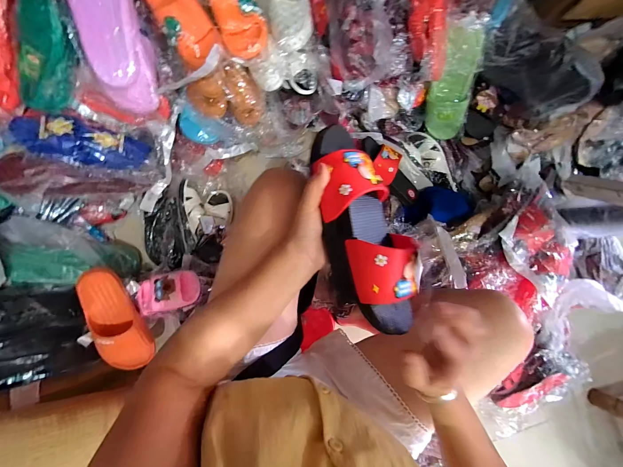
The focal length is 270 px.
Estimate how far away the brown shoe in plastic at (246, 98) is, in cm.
64.3
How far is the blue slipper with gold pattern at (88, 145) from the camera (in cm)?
57.7
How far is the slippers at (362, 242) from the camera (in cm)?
31.8
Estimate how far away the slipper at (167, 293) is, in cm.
65.6
